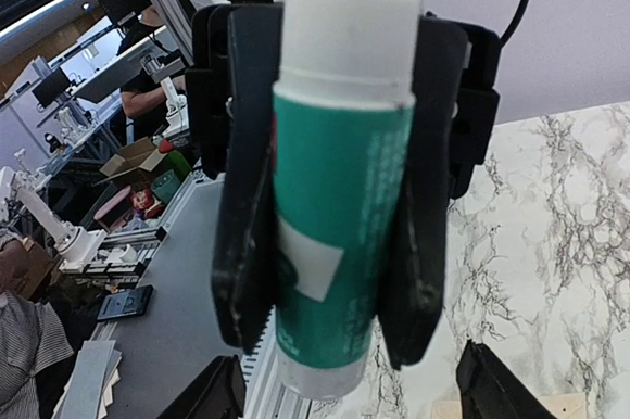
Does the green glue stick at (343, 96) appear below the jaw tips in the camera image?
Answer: No.
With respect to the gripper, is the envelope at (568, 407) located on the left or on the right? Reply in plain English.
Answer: For the envelope at (568, 407), it's right.
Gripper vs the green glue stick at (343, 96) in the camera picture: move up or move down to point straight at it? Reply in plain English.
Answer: Up, in the image.
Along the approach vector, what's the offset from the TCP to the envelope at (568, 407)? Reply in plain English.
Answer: 8.9 cm along the approach axis.
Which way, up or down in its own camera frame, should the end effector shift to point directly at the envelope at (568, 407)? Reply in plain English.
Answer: Down, in the image.
